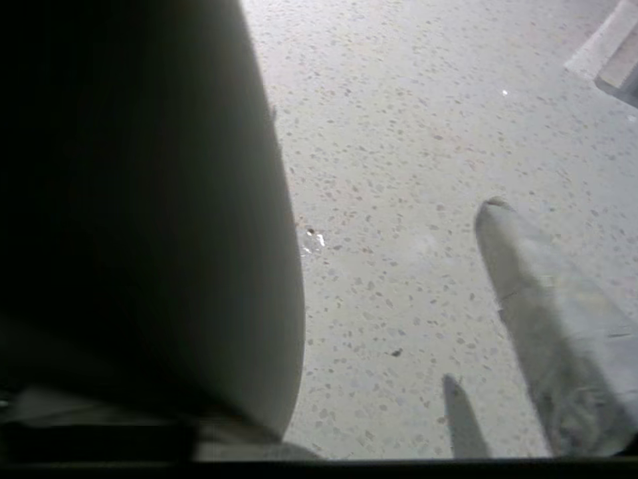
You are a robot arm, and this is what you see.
[request] Depth order question: does the point at (372, 154) come after the point at (374, 408) going away from the camera?
[reply] yes
[request] Which has the lower depth value, the point at (339, 253) or the point at (329, 436)?
[reply] the point at (329, 436)
[request] the depth at the point at (432, 358)? No need to be exact.
[reply] about 195 mm
[request] How far does the camera sit from the point at (394, 44)? No need to be exact.
[reply] about 283 mm
[request] Can you tell how far the point at (426, 195) is from the camera? No need to be exact.
[reply] about 234 mm
